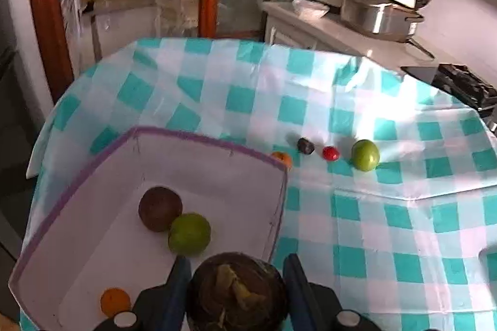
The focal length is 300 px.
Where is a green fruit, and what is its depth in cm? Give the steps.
Pixel: (190, 233)
Edges: (167, 234), (211, 234)
Size in pixels = 211 - 167 = 44 px
Real size ~ 5.7 cm
Distance from the camera = focal length * real size / size in pixels = 300 * 5.7 / 44 = 38.9 cm
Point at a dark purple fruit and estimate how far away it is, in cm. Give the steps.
Pixel: (159, 208)
Edges: (144, 226), (172, 190)
Size in pixels = sqrt((172 - 144)**2 + (226 - 190)**2) = 46 px
Real size ~ 6.6 cm
Distance from the camera = focal length * real size / size in pixels = 300 * 6.6 / 46 = 43.0 cm
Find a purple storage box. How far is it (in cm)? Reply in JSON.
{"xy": [149, 137], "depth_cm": 43.1}
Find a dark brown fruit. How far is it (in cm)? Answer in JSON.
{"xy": [235, 317], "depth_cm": 9.6}
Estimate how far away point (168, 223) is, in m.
0.404
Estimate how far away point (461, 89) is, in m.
0.716
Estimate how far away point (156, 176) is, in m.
0.490
